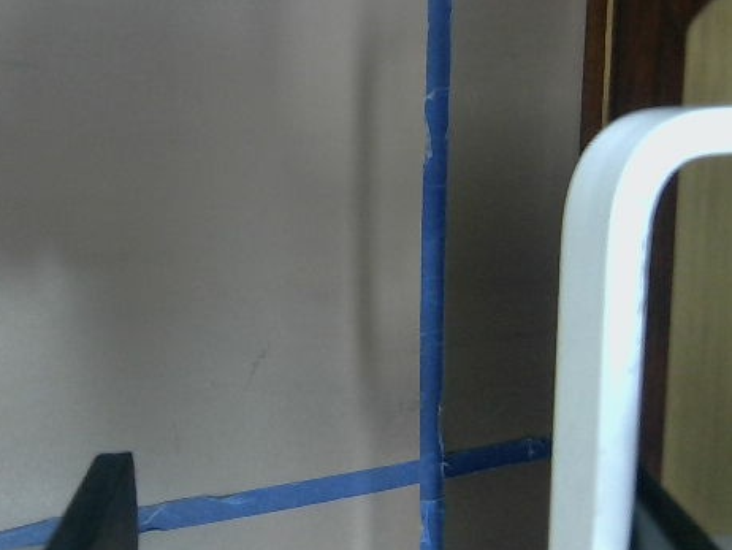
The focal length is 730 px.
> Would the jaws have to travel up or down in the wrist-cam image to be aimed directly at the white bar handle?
Up.
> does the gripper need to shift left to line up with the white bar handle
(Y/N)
N.
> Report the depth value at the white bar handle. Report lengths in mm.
148 mm.
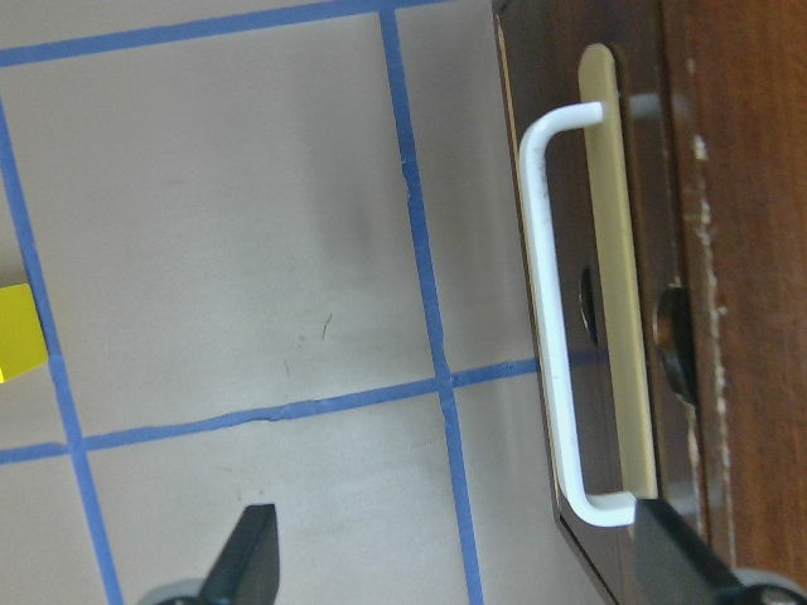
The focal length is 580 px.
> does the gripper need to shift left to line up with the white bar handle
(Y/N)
N.
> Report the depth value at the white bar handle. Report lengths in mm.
237 mm.
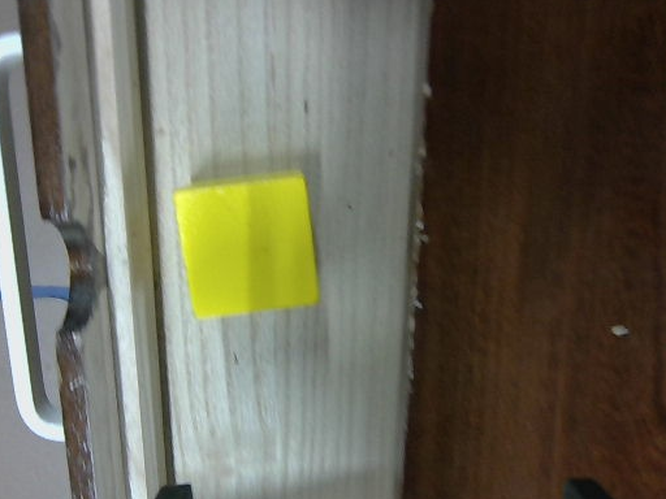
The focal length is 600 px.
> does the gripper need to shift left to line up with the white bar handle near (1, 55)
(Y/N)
Y.
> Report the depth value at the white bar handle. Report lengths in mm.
220 mm.
